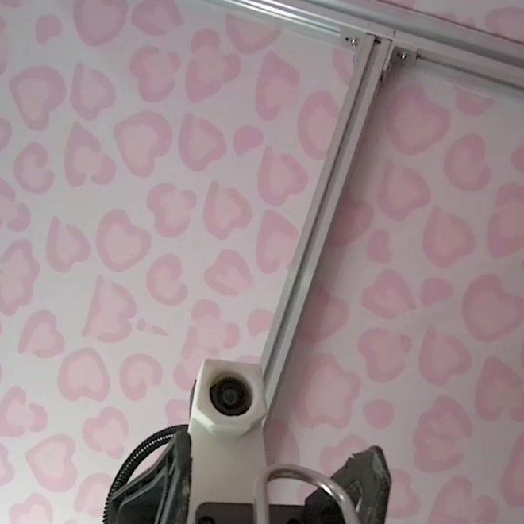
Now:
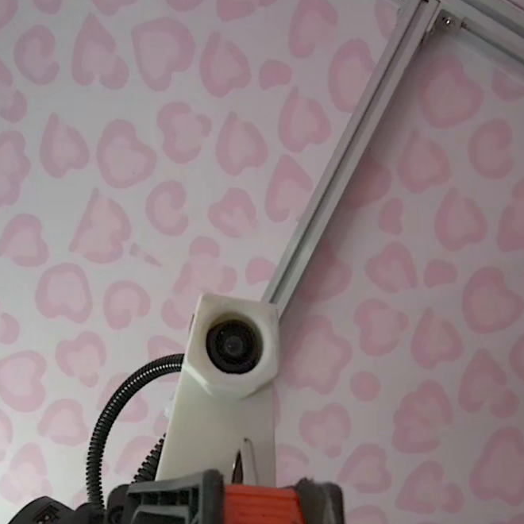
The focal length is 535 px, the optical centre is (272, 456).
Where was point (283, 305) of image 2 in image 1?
[285, 349]
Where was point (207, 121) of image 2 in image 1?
[192, 194]
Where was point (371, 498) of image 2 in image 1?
[403, 523]
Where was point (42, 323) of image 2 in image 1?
[67, 407]
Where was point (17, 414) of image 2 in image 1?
[54, 495]
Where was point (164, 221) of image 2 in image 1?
[165, 293]
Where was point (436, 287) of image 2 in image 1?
[434, 304]
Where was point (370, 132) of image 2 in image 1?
[344, 173]
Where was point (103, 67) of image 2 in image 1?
[92, 167]
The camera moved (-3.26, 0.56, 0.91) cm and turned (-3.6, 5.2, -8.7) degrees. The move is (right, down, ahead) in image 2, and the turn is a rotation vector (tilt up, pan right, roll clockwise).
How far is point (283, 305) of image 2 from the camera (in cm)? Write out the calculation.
Match in image 1: (285, 349)
Lens distortion: small, but non-square pixels can throw off triangulation
Depth by eye ≈ 60.9 cm
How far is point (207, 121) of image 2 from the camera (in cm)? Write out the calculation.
Match in image 1: (192, 194)
Lens distortion: small, but non-square pixels can throw off triangulation
Depth by eye ≈ 62.6 cm
